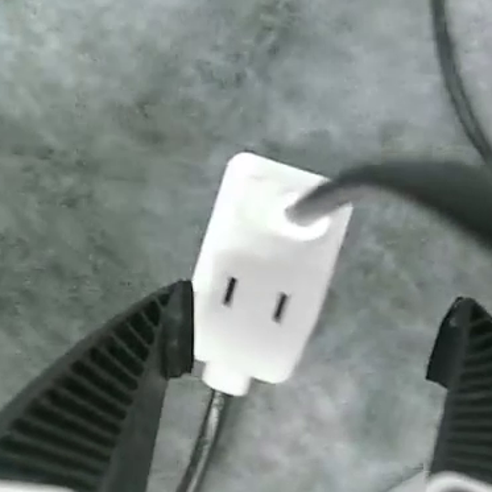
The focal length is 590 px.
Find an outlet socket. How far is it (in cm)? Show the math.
Pixel: (267, 267)
Edge pixels: (224, 392), (296, 167)
Size in the image = √((296 - 224)² + (392 - 167)²) = 236 px
Real size ≈ 5.7 cm
Depth = focal length × real size / size in the image = 590 × 5.7 / 236 = 14.2 cm
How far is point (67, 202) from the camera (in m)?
0.159
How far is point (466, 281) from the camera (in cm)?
15.0
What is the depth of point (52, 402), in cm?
9.1
